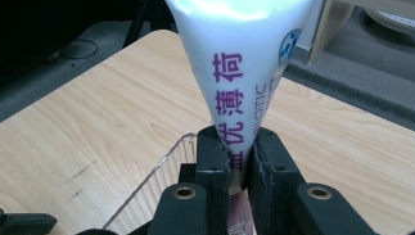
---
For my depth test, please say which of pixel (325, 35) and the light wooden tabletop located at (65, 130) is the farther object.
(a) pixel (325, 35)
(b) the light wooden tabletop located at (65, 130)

a

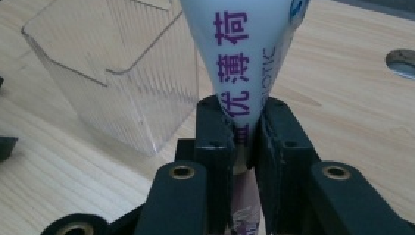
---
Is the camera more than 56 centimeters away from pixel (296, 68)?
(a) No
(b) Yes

a

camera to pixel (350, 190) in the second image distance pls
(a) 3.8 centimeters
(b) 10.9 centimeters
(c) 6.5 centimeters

c

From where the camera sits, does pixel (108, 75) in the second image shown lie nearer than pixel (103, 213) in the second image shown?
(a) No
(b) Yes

b

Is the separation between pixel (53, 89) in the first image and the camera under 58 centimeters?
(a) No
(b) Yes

a

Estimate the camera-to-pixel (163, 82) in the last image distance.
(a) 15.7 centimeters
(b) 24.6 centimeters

b

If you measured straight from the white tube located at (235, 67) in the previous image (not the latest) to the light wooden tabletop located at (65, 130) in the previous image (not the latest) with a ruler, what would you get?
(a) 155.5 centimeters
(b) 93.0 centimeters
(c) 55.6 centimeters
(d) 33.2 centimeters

d

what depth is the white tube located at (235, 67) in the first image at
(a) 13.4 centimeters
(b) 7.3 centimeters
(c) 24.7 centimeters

b

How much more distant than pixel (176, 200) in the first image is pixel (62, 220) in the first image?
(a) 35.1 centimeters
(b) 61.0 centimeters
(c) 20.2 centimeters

c

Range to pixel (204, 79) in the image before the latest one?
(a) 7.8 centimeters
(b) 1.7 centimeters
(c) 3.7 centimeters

a

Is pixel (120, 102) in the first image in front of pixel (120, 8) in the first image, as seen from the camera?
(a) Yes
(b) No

a

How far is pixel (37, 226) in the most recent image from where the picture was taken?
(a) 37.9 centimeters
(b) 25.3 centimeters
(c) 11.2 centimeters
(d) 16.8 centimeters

b

